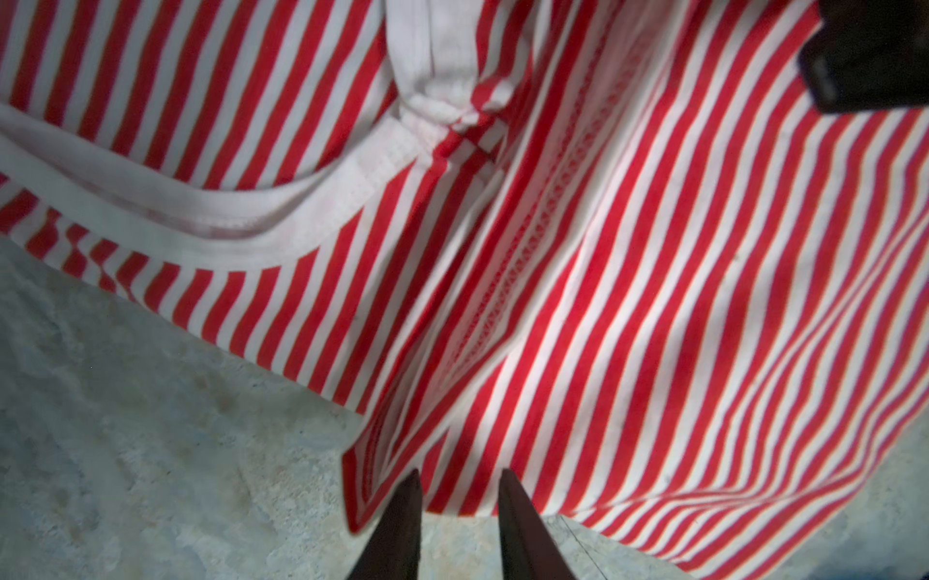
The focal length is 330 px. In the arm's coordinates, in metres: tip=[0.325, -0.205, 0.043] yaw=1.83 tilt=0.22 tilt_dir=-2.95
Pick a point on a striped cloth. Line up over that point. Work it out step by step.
Striped cloth: pixel (621, 303)
Spot straight below the gripper: (455, 458)
Error right in the image: about 0.054 m
Error up in the image: about 0.045 m
Image right, in the arm's axes = (cos(yaw), sin(yaw)) = (cos(1.83), sin(1.83)) = (-0.256, 0.967)
Image up, in the arm's axes = (-sin(yaw), cos(yaw)) = (-0.967, -0.256)
Move = error right * image right + error up * image up = 0.054 * (-0.256, 0.967) + 0.045 * (-0.967, -0.256) = (-0.057, 0.041) m
Target = tip + move = (0.325, -0.205) + (-0.057, 0.041) = (0.268, -0.164) m
Length of the move = sqrt((-0.057)^2 + 0.041^2) = 0.070 m
Lined up to begin with (within 0.02 m)? 0.070 >= 0.02, so no
